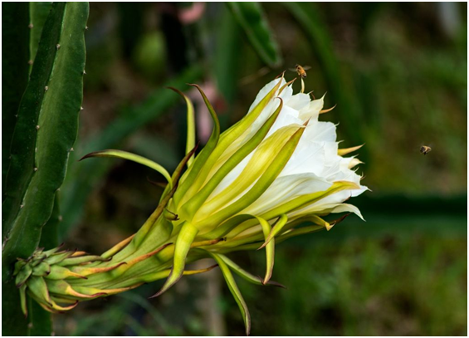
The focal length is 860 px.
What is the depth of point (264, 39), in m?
0.886
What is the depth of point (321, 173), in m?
0.620
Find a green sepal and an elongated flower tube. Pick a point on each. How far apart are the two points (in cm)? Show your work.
Green sepal: at (222, 146), depth ≈ 62.6 cm
Elongated flower tube: at (217, 206), depth ≈ 63.3 cm
Difference in the image plane ≈ 4.4 cm
Depth difference = 63.3 - 62.6 = 0.7 cm
Straight-line distance = √(difference in the image plane² + depth difference²) = √(4.4² + 0.7²) = 4.5 cm
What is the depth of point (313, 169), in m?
0.618
